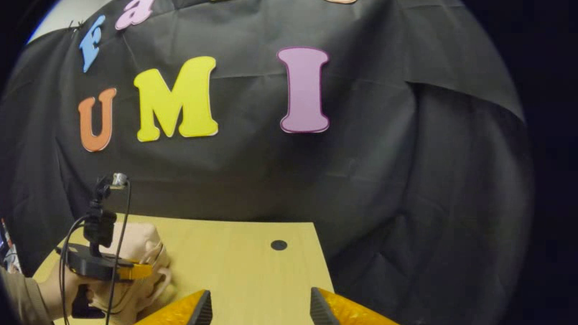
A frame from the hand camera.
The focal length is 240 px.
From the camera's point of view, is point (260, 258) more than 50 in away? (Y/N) N
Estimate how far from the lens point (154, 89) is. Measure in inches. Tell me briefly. 28.1 in, roughly.
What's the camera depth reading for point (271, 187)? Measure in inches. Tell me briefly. Close to 32.2 in.
